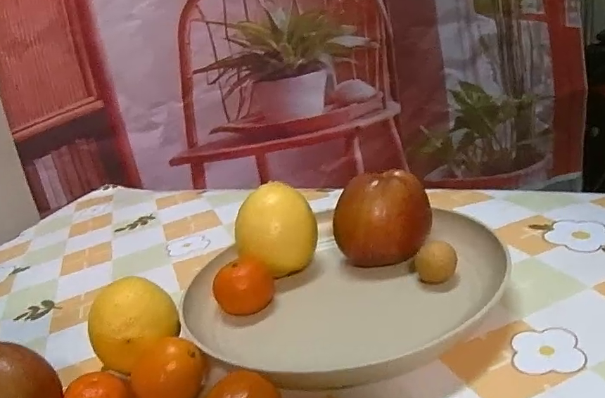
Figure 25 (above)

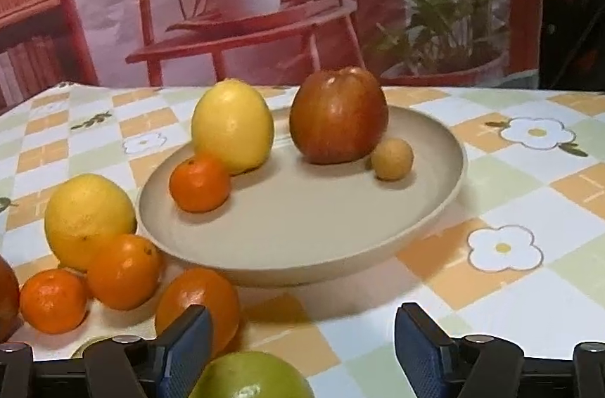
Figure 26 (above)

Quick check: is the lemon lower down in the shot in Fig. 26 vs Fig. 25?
no
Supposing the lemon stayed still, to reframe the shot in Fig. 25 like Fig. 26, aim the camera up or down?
down
